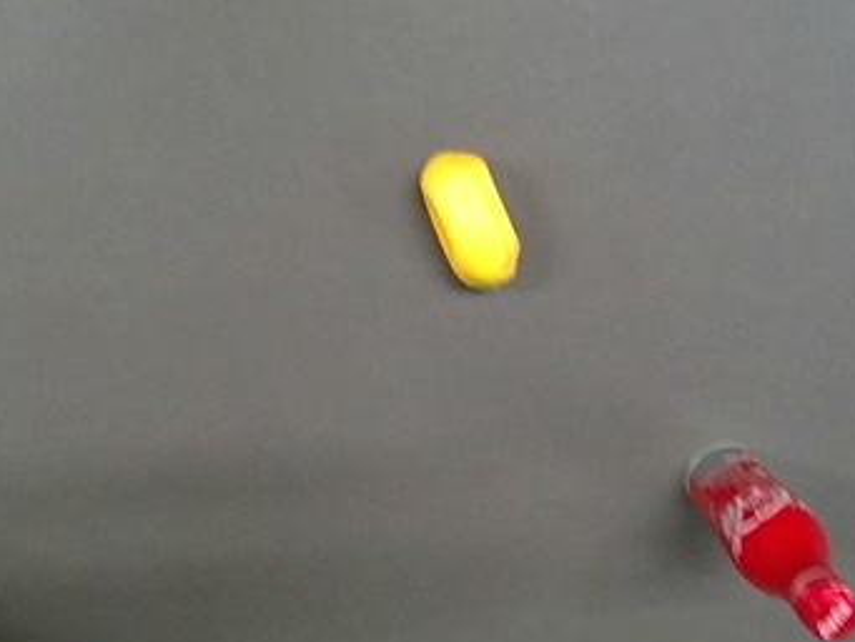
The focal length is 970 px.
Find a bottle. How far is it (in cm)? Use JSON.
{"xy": [776, 545], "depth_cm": 50.2}
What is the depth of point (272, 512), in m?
0.635
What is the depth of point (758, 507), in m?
0.532
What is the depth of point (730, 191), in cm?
59.3
